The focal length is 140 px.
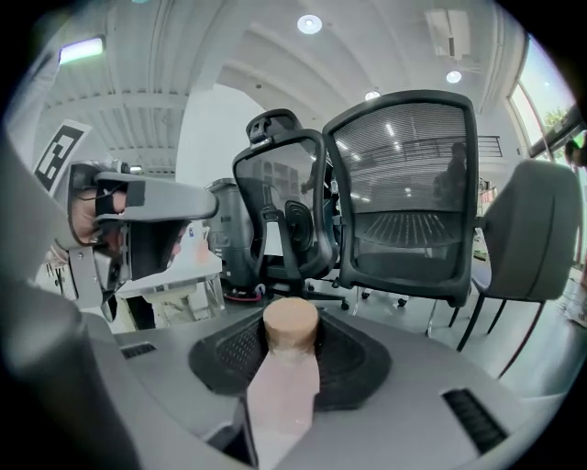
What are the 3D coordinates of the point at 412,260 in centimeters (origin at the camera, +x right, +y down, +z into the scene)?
(37.9, 7.6, 36.3)

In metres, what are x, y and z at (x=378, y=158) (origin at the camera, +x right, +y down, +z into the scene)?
(0.255, -0.238, 0.351)

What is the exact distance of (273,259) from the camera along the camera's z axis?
0.67 m

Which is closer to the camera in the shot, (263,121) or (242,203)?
(263,121)

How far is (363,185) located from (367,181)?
0.02 meters

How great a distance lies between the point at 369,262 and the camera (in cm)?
46.3

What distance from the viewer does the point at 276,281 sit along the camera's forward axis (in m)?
0.71

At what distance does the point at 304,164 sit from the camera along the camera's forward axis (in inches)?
21.04

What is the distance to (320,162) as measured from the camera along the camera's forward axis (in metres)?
0.49

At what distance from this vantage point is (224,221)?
1.06 m

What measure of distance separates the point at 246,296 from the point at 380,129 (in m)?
1.35

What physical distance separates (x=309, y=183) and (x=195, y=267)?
0.58m

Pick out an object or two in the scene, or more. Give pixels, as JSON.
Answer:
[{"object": "round tan cap", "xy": [291, 319]}]

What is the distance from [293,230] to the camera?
667 mm

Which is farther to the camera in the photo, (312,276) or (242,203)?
(242,203)

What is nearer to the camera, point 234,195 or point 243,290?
point 234,195

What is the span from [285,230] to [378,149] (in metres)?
0.47

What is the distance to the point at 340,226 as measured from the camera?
1.791 ft
